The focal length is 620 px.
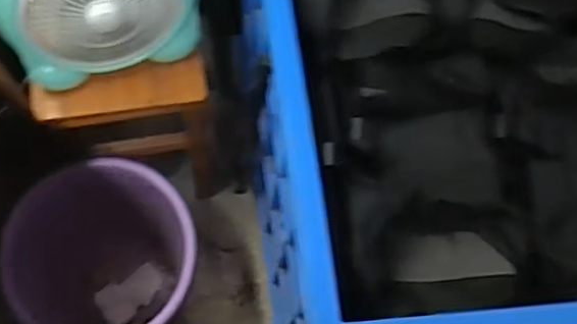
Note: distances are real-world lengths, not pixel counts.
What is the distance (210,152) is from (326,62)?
500 mm

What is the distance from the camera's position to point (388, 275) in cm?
61.6

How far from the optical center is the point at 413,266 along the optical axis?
619mm

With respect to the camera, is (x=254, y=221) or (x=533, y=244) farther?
(x=254, y=221)

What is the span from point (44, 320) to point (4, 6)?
0.46 metres

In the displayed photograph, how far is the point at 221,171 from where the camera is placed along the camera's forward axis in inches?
44.91

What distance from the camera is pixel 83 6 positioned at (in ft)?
2.14

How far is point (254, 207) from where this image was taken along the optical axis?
3.701 ft

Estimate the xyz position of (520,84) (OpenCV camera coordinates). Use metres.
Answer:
(0.238, -0.082, 0.681)

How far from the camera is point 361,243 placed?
62.5 cm

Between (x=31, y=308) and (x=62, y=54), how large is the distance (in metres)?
0.37

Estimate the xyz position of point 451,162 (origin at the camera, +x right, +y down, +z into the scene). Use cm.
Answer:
(16.7, 0.0, 67.6)

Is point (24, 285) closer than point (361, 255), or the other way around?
point (361, 255)

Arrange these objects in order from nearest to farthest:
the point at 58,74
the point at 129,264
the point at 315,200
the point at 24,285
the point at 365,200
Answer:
the point at 315,200, the point at 365,200, the point at 58,74, the point at 24,285, the point at 129,264

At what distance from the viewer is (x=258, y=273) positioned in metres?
1.13

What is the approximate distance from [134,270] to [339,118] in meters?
0.61

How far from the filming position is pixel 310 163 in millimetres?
602

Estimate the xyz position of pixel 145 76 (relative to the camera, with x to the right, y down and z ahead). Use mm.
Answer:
(-189, -112, 799)

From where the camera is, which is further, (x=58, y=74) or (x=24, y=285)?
(x=24, y=285)

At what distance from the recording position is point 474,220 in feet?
2.04

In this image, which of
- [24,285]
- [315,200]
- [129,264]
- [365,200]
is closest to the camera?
[315,200]

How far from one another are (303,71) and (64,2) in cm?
26.8

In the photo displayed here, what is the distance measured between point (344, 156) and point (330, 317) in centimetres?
18.2
